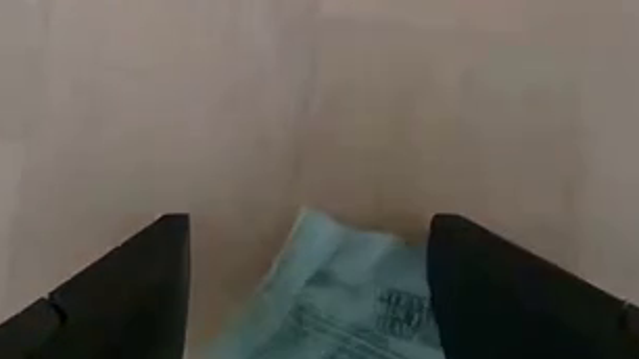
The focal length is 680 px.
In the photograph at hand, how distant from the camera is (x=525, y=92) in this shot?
0.379 ft

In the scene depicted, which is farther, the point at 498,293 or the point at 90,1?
the point at 90,1

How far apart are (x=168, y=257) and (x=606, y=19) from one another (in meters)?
0.081

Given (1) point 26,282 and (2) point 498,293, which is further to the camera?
(1) point 26,282

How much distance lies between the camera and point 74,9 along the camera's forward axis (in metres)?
0.112

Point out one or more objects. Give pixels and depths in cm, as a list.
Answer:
- green-and-white Stevia packet (358,357): 11.3 cm

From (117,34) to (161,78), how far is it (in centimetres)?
1.1

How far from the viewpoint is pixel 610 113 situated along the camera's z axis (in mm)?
116

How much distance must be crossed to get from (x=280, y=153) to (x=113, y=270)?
0.041 metres

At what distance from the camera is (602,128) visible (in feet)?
0.381

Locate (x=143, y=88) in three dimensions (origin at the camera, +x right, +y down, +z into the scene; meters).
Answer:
(-0.031, -0.016, 0.113)

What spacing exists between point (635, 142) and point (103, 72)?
8.9 centimetres

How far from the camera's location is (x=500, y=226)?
116 millimetres

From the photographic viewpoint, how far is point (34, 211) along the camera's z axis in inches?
4.44

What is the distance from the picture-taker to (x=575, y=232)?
0.116 metres

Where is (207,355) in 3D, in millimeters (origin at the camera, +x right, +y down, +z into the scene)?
(-19, 30, 115)

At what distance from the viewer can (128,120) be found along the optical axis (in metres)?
0.113

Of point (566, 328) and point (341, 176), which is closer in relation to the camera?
point (566, 328)
